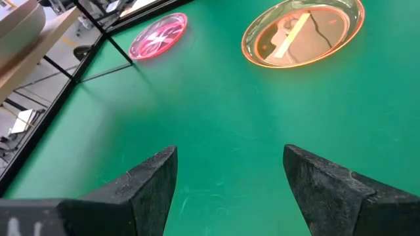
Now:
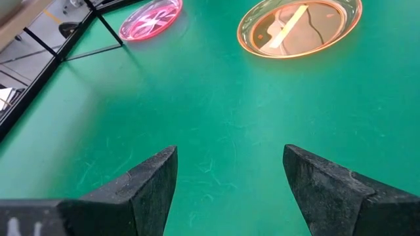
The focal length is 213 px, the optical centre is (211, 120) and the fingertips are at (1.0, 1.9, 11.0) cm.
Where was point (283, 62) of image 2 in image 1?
[290, 71]
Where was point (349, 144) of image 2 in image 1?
[362, 150]
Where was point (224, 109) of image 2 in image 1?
[234, 121]
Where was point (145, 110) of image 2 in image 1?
[157, 125]
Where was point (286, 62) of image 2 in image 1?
[293, 70]
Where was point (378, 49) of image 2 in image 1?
[385, 52]
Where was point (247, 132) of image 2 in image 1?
[258, 143]
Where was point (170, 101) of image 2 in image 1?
[181, 115]
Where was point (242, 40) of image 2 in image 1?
[247, 53]
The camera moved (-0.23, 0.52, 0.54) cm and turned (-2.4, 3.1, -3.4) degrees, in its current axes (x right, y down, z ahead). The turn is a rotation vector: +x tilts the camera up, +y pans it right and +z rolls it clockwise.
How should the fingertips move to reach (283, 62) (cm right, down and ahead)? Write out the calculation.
In image 1: (290, 71)
Lens distortion: small
Without the rotation = (290, 71) rotated by (2.4, -3.1, 3.4) degrees = (281, 67)
Shift in y = 67 - 62 = 5 px, too small to triangulate
Depth: about 27.9 cm
Right of the camera = (x - centre x) * depth / focal length = (283 - 211) * 27.9 / 213 = 9.4 cm
Down from the camera = (y - centre y) * depth / focal length = (62 - 120) * 27.9 / 213 = -7.6 cm
From the fingertips = (right, down, depth) - fingertips = (9.4, -7.6, 27.9) - (1.0, 1.9, 11.0) = (8.4, -9.5, 16.9) cm
Between the fingers? no
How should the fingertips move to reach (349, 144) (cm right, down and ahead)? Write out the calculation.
In image 1: (362, 150)
Lens distortion: small
Without the rotation = (362, 150) rotated by (2.4, -3.1, 3.4) degrees = (343, 148)
Shift in x = 343 - 349 = -6 px, too small to triangulate
Depth: about 19.3 cm
Right of the camera = (x - centre x) * depth / focal length = (349 - 211) * 19.3 / 213 = 12.5 cm
Down from the camera = (y - centre y) * depth / focal length = (144 - 120) * 19.3 / 213 = 2.2 cm
From the fingertips = (right, down, depth) - fingertips = (12.5, 2.2, 19.3) - (1.0, 1.9, 11.0) = (11.5, 0.3, 8.3) cm
Between the fingers? no
